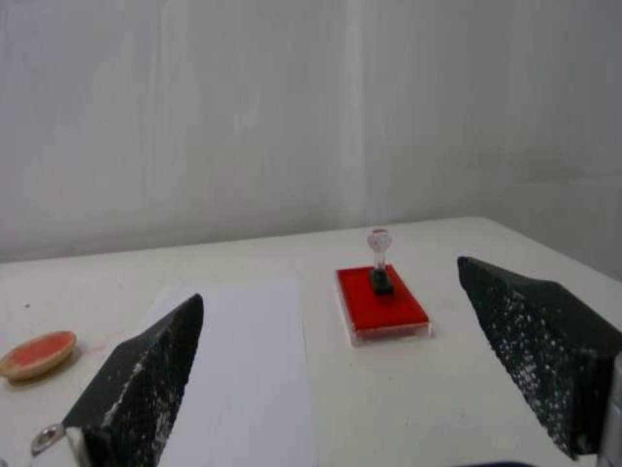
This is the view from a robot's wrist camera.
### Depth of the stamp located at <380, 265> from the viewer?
0.401m

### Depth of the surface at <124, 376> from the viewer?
0.077m

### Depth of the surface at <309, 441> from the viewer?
0.244m

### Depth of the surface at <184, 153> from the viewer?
0.622m

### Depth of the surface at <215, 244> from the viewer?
0.622m

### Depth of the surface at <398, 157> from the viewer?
0.658m

